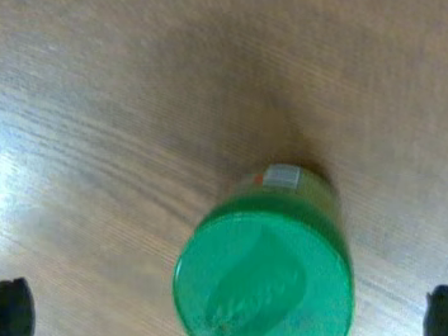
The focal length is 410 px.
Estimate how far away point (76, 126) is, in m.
0.245
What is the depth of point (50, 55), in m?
0.242
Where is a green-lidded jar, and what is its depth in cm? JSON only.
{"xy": [263, 273], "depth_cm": 14.7}
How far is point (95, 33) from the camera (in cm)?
23.3
